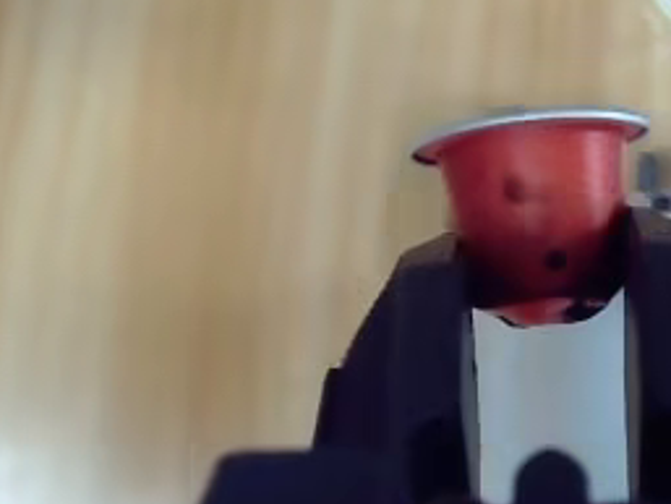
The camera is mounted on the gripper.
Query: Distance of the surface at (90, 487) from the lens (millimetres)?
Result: Estimated at 378 mm.
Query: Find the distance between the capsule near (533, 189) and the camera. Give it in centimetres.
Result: 10.6 cm.
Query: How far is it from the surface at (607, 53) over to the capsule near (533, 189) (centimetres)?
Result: Best guess: 35.9 cm.
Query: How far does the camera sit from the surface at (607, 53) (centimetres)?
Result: It's 42.6 cm away.
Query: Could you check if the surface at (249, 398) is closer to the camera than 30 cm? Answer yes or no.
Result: No
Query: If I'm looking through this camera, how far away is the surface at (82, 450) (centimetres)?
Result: The depth is 37.8 cm.
